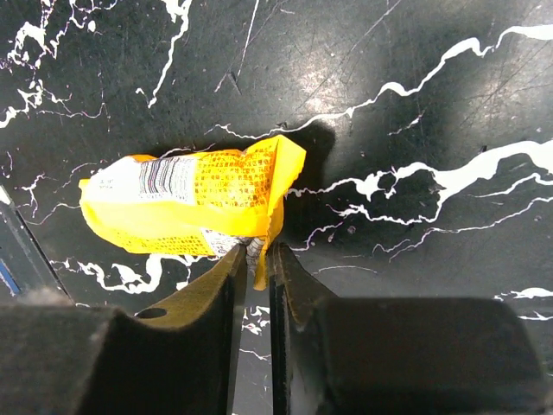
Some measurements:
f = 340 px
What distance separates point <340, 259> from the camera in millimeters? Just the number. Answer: 150
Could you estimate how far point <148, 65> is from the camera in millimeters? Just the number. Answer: 149
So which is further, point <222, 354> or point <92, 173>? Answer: point <92, 173>
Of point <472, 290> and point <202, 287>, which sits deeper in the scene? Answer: point <472, 290>
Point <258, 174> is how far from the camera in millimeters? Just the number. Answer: 118
